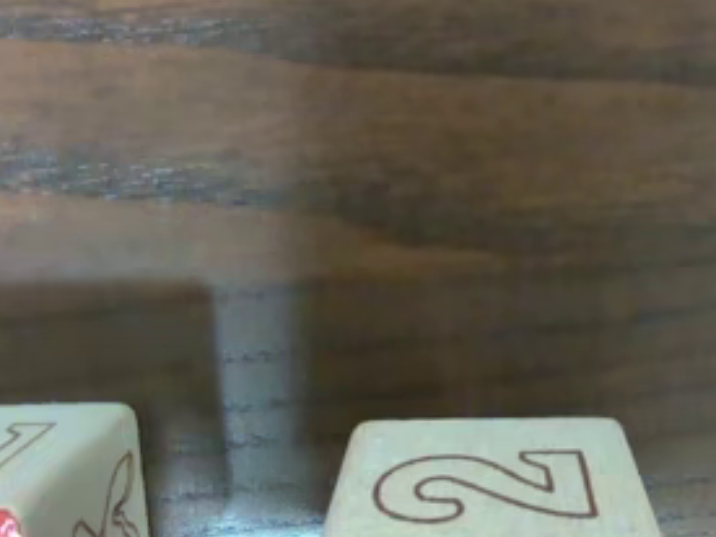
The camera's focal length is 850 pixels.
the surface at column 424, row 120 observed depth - 101 mm
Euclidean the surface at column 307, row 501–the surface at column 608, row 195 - 55 mm
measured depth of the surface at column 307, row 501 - 110 mm
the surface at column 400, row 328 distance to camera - 105 mm
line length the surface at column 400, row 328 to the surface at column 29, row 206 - 46 mm
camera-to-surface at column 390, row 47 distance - 100 mm
